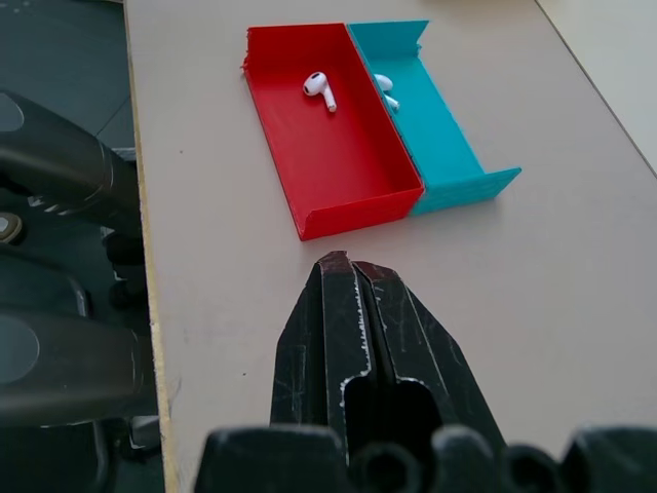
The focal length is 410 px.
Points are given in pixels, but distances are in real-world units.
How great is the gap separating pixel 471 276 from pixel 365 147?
112mm

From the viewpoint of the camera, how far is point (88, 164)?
1.443 feet

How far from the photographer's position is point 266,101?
28.6 centimetres

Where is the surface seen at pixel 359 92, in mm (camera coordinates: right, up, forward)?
(27, 110, 292)

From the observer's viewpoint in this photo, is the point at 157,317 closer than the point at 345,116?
Yes

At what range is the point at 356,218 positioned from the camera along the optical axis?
0.790 feet

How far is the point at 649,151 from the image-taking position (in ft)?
1.126

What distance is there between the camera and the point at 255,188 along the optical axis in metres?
0.253

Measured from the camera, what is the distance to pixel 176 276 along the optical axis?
0.219 meters

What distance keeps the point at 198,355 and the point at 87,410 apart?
208 millimetres

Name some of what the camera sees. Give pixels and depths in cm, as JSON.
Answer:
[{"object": "blue tray", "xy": [430, 112], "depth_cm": 31.0}, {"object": "red tray", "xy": [339, 154], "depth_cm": 27.4}]

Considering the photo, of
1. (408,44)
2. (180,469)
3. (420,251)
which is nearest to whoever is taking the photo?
(180,469)

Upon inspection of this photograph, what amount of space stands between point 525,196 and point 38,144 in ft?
1.460

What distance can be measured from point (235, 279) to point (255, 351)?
0.041 meters

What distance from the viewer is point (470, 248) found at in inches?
10.27

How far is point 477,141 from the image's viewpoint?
309 mm

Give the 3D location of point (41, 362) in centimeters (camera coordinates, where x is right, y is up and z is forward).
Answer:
(-21.5, -9.0, 30.7)

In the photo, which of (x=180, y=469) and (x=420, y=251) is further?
(x=420, y=251)
